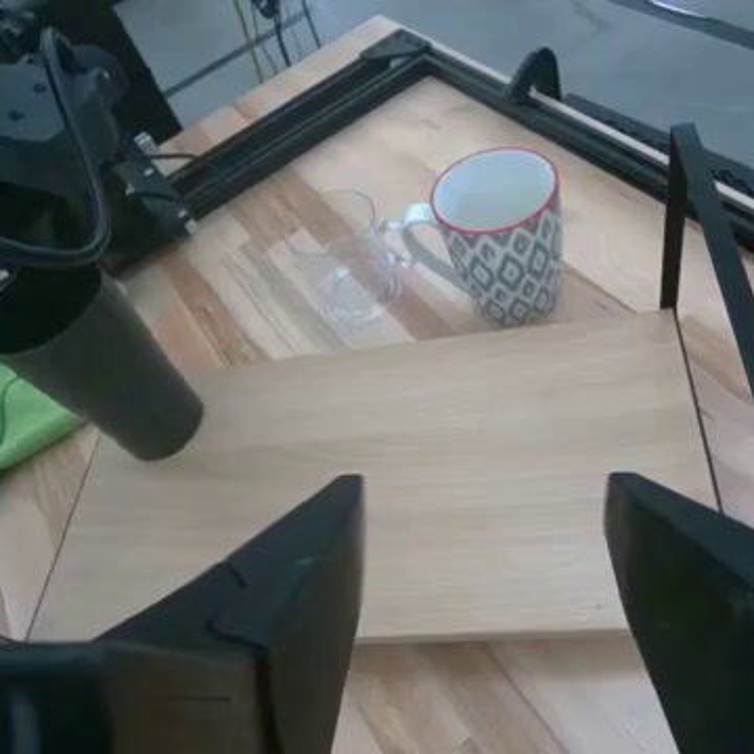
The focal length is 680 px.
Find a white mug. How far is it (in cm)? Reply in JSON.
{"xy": [491, 210], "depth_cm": 45.8}
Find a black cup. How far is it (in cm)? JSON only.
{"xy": [68, 336], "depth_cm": 35.9}
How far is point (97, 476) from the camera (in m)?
0.47
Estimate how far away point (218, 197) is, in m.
0.70
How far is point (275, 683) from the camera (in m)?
0.06
